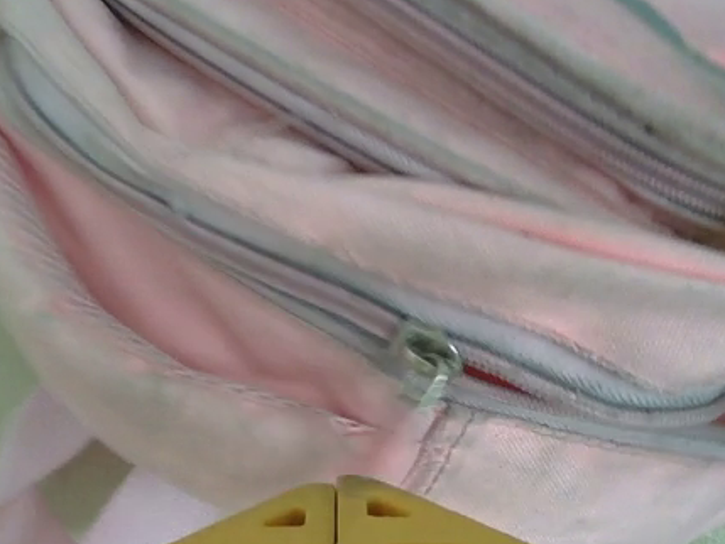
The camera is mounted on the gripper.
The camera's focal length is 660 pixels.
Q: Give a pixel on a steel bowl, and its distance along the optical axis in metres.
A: not found
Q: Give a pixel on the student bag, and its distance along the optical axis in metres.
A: <468, 255>, 0.115 meters
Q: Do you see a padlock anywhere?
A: no
